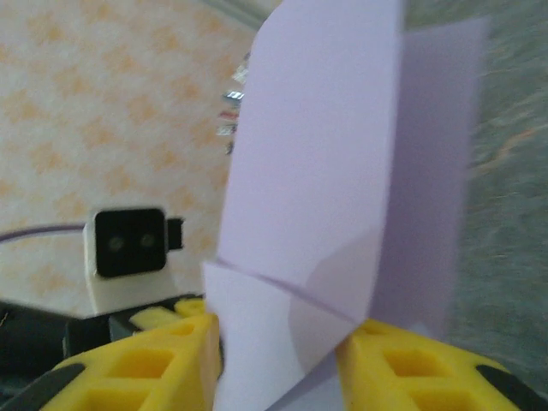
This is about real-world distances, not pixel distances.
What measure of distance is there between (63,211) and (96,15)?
351 millimetres

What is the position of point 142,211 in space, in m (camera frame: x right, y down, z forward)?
(-0.083, 0.006, 0.205)

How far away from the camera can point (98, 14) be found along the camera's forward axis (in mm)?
587

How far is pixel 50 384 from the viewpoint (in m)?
0.058

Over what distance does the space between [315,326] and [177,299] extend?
13.4 cm

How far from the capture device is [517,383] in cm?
5.8

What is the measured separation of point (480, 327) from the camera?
0.233m

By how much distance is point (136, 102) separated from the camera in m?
0.622

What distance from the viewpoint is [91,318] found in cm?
17.8

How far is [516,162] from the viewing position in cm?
24.4

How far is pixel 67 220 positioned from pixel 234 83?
40.8 cm

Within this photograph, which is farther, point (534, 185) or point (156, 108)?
point (156, 108)

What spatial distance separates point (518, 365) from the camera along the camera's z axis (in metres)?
0.206

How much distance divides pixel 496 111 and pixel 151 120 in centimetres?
56.0

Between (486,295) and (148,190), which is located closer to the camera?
(486,295)

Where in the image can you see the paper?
(308, 171)

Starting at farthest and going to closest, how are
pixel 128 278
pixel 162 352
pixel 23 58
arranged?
pixel 23 58, pixel 128 278, pixel 162 352

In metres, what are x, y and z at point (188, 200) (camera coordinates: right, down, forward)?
(-0.177, -0.004, 0.669)
